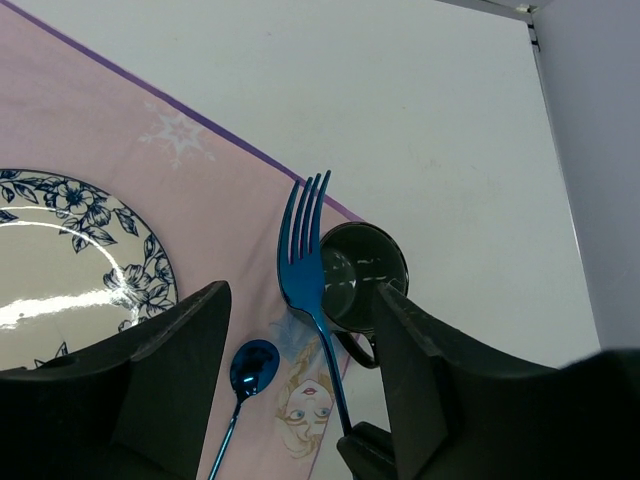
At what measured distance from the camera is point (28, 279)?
0.289 metres

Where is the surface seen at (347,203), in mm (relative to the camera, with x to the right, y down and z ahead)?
(34, -46, 420)

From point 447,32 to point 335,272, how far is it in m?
0.384

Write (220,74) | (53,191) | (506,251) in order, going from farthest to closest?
(506,251)
(220,74)
(53,191)

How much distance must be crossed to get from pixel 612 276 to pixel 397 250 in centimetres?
46.4

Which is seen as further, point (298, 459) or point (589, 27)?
point (589, 27)

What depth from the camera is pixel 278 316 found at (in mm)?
366

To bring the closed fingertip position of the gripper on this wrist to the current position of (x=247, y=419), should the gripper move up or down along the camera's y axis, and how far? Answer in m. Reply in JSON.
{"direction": "down", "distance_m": 0.134}

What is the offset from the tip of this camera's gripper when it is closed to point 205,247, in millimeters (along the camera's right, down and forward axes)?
(-93, -16, 198)

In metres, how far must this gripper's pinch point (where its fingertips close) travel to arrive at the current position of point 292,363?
0.234

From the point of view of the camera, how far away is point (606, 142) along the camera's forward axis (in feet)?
1.891

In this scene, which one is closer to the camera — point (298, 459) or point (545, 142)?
point (298, 459)

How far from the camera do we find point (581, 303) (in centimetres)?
54.8

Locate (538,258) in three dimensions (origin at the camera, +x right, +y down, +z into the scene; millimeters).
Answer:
(303, 17, 527)

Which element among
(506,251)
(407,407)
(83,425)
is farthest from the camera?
(506,251)

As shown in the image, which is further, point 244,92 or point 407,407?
point 244,92

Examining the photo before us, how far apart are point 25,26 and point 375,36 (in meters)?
0.360

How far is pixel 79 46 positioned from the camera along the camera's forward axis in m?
0.336

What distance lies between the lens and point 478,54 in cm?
54.9

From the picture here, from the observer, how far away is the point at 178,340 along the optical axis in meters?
0.095

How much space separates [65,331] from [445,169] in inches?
16.99

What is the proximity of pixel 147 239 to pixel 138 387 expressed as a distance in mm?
265

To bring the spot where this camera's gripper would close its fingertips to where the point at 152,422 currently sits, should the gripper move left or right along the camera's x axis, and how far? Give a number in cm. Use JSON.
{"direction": "left", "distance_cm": 2.8}

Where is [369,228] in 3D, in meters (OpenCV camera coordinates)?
(0.044, -0.015, 0.323)

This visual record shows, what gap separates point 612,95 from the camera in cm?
56.3

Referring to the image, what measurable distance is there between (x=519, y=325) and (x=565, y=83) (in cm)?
40.9

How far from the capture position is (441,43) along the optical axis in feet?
1.716
